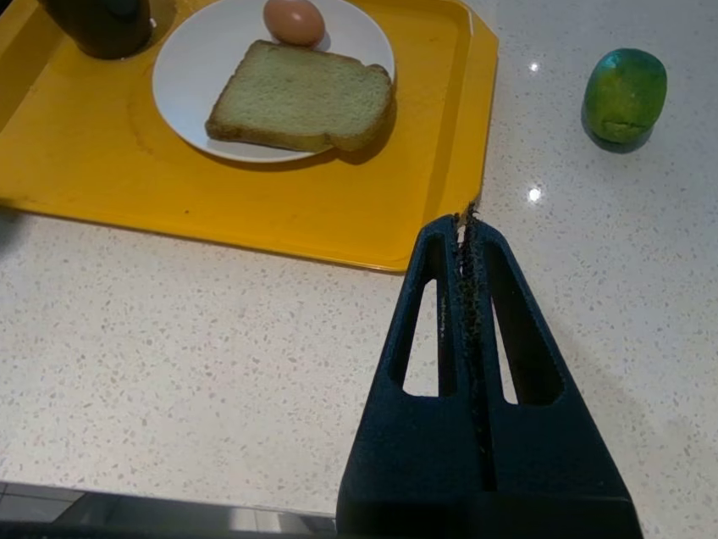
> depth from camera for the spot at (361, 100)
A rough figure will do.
around 43 centimeters
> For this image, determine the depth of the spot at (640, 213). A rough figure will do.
around 41 centimeters
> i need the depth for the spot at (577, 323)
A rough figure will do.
around 37 centimeters
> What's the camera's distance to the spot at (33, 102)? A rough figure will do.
around 48 centimeters
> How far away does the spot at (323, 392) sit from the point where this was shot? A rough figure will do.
around 36 centimeters
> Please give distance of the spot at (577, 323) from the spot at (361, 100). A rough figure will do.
around 24 centimeters
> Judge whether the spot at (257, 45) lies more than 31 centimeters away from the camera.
yes
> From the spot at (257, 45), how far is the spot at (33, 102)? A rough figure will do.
around 20 centimeters
